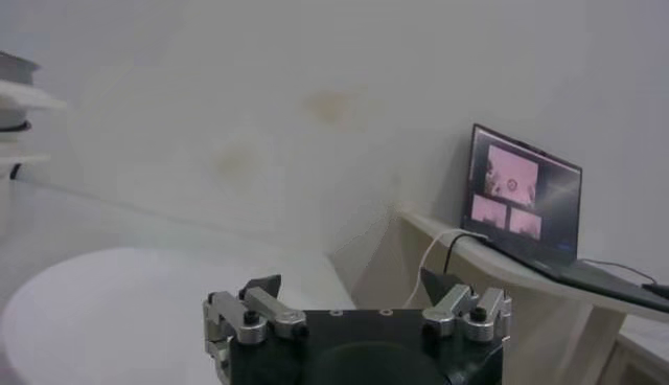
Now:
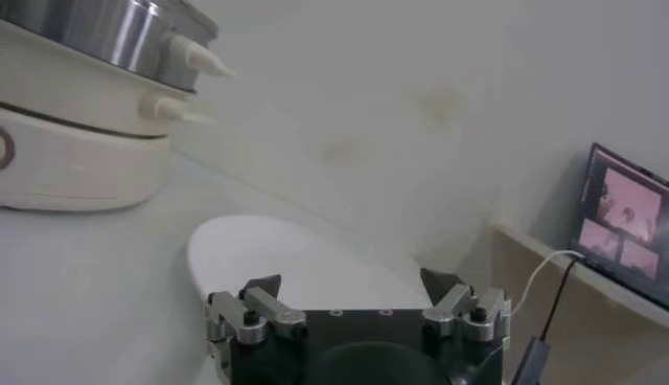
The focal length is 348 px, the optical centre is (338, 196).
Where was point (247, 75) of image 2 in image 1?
[117, 98]
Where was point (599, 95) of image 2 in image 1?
[472, 80]
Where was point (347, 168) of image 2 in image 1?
[243, 180]
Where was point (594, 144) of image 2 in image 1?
[475, 125]
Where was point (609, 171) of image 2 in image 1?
[491, 147]
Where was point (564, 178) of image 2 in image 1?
[455, 159]
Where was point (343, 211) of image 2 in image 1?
[247, 223]
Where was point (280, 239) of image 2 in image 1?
[156, 267]
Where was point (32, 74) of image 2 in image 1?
out of view
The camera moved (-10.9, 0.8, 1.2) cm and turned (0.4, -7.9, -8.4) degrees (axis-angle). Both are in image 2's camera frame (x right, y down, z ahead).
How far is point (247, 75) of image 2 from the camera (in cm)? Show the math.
Match in image 1: (117, 98)
Lens distortion: small
Corrected for the turn = (117, 98) rotated by (-0.4, 7.9, 8.4) degrees = (194, 82)
Disparity in x = 194 − 247 = -53 px
Pixels from centre = 194 − 338 = -144 px
Depth = (focal length × move right − pixels from centre × move ahead) / disparity = (348 × (-10.9) − (-144) × 1.2) / (-53) = (-3793.2 − (-172.8)) / (-53) = -3620.4 / (-53) = 68.3 cm
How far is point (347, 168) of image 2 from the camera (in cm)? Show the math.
Match in image 1: (243, 180)
Lens distortion: small
Corrected for the turn = (243, 180) rotated by (-0.4, 7.9, 8.4) degrees = (296, 173)
Disparity in x = 296 − 347 = -51 px
Pixels from centre = 296 − 338 = -42 px
Depth = (focal length × move right − pixels from centre × move ahead) / disparity = (348 × (-10.9) − (-42) × 1.2) / (-51) = (-3793.2 − (-50.4)) / (-51) = -3742.8 / (-51) = 73.4 cm
